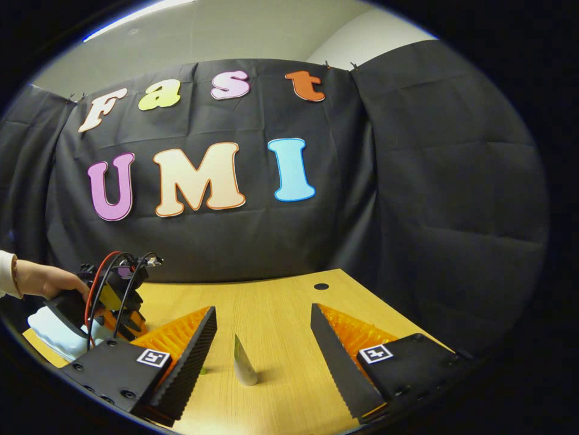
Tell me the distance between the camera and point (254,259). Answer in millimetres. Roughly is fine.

746

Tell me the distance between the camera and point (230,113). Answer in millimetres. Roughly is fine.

717

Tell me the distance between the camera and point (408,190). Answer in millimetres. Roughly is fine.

716

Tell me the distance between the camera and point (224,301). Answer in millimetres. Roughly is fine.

573

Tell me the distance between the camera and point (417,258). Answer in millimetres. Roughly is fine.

677

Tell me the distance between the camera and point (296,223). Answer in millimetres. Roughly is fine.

776

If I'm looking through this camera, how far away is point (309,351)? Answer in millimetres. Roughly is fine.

339

